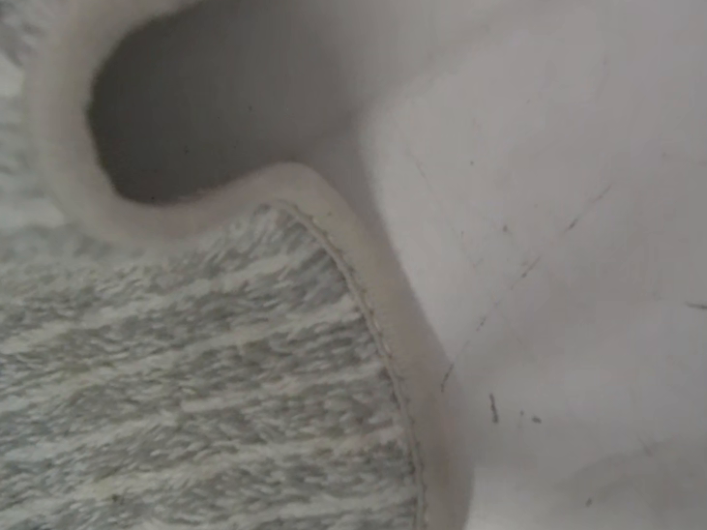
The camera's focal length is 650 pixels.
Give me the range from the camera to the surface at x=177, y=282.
12.0 centimeters
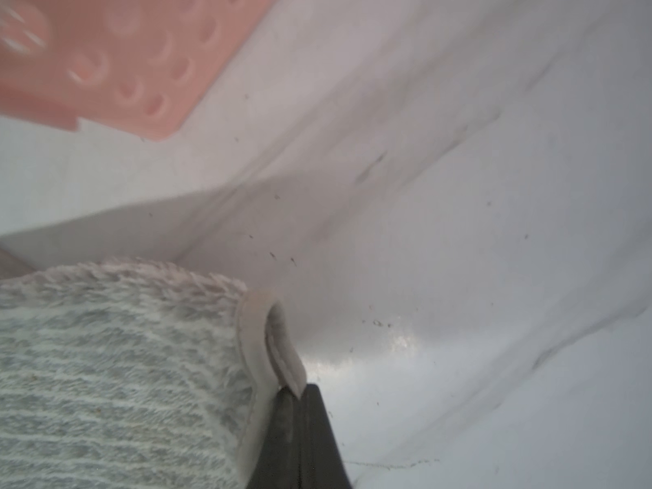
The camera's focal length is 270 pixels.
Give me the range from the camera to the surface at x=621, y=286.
12.0 centimeters
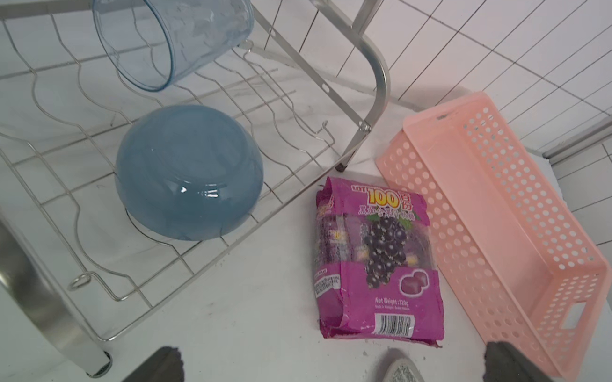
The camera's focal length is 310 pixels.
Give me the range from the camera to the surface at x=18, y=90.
29.1 centimeters
